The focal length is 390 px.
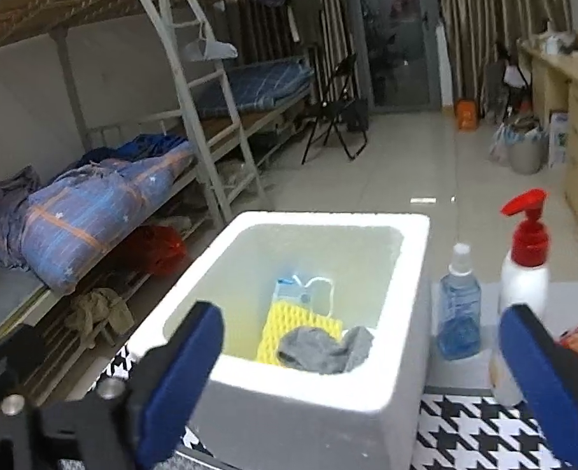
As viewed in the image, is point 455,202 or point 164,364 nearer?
point 164,364

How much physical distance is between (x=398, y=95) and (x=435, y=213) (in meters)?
2.13

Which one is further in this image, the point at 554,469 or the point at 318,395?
the point at 554,469

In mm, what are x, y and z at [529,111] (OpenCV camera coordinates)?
(1749, -901, 2367)

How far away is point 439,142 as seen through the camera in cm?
282.1

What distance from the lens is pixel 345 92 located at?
315.6 centimetres

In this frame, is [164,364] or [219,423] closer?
[164,364]

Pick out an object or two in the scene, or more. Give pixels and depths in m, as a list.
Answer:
- blue-and-white packet (296,293): 0.344 m
- yellow sponge (288,323): 0.332 m
- houndstooth cloth (487,455): 0.255 m
- grey sock (325,350): 0.308 m
- small blue bottle (460,309): 0.322 m
- white foam box (296,417): 0.191 m

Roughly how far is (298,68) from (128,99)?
155.6cm

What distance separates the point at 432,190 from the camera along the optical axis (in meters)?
2.21

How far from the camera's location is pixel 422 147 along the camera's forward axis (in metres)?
2.81

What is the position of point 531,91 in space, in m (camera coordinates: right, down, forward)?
(1.765, -1.056, 2.339)

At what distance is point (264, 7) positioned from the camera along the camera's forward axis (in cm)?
341.2

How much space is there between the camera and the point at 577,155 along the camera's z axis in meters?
1.46

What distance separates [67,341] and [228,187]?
1.21m

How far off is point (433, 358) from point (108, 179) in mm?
1359

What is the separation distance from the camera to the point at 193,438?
34.3 cm

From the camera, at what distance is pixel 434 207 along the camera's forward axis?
6.705 feet
